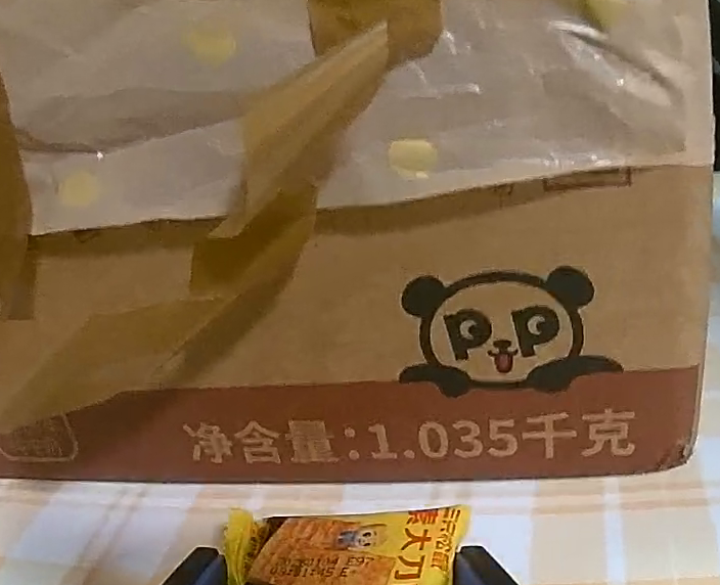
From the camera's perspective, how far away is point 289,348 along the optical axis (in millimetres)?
197

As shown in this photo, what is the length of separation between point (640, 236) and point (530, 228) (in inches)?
1.01

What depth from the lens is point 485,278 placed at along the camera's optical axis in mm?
178

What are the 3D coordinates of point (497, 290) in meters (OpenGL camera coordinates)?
(0.033, 0.001, -0.179)

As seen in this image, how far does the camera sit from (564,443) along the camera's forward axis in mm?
194

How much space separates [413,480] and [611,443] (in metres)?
0.06

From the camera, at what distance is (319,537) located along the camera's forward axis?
0.14m

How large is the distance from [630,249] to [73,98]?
0.14 meters

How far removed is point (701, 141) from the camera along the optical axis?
0.508 feet

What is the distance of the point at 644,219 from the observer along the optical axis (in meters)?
0.16

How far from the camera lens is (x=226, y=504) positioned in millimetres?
219

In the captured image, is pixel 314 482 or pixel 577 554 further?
pixel 314 482

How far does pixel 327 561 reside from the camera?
5.09 inches

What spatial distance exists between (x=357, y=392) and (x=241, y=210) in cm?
5.8

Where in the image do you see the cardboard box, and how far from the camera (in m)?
[303,317], 0.193 m

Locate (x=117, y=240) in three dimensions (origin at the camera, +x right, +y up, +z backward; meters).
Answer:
(-0.061, 0.014, -0.186)

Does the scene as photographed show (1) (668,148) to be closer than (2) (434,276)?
Yes

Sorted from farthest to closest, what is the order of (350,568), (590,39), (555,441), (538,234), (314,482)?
(314,482), (555,441), (538,234), (590,39), (350,568)
